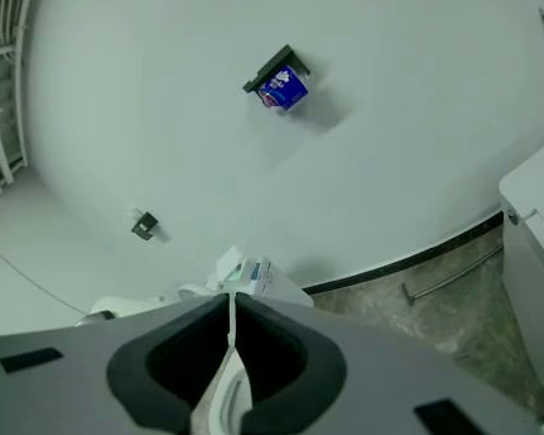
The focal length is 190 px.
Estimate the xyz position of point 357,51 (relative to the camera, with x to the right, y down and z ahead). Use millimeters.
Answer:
(265, -453, 419)

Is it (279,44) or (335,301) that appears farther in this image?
(335,301)

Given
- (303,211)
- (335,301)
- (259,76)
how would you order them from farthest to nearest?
(335,301), (303,211), (259,76)

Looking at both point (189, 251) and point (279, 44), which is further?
point (189, 251)

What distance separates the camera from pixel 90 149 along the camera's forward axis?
78.4 cm

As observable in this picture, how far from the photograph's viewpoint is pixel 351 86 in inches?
19.26

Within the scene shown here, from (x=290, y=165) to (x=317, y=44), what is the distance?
1.315ft

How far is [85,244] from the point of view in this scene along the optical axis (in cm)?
139.1

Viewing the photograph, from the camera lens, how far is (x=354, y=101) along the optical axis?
0.52m

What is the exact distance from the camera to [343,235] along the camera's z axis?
872mm

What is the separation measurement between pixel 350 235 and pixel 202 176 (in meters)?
0.71

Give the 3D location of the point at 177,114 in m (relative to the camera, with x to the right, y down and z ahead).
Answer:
(-0.356, -0.400, 0.615)

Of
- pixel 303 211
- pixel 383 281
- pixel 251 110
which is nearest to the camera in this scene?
pixel 251 110

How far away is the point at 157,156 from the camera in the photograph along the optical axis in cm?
75.4

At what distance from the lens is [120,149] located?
2.480 ft

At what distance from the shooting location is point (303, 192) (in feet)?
2.51

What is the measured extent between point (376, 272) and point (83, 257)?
95.82 inches

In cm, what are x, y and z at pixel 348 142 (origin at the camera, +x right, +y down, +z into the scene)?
(26.3, -24.3, 60.4)

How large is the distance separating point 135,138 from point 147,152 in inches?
3.48

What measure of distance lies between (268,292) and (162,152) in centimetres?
73.1

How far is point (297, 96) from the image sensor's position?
0.43 meters

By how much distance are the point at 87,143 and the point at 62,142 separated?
357 mm

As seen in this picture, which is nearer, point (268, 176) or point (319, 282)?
point (268, 176)
